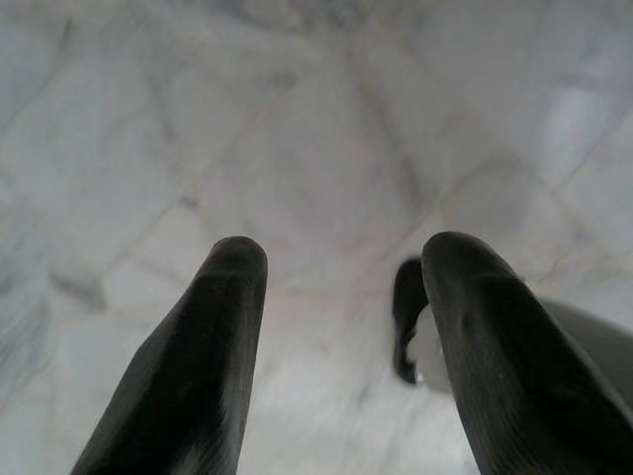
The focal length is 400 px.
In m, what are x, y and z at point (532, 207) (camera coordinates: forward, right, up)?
(0.607, 0.321, 0.044)

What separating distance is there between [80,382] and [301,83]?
0.597 metres

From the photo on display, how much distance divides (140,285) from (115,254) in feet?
0.217

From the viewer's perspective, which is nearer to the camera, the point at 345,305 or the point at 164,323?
the point at 164,323

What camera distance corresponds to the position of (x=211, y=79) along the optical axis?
635mm

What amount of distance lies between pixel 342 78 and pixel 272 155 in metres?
0.160

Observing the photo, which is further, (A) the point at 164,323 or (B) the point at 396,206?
(B) the point at 396,206

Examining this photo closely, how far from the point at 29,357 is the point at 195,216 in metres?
0.368

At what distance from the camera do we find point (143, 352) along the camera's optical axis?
6.4 centimetres

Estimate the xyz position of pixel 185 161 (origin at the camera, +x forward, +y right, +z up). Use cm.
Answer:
(63.9, -21.4, 11.9)

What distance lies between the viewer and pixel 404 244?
615 mm

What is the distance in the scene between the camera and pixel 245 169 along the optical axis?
0.630 m

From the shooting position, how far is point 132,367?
6.2 centimetres

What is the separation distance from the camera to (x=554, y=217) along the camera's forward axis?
60.6 centimetres

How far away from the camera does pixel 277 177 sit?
62.7 centimetres

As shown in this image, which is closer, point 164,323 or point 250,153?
point 164,323

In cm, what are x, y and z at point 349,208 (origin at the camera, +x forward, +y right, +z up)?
(62.0, 4.5, 4.3)

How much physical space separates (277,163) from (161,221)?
0.207 metres

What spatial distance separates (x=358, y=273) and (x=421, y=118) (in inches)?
10.06

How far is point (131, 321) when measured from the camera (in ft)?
2.118

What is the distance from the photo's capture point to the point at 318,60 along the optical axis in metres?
0.622
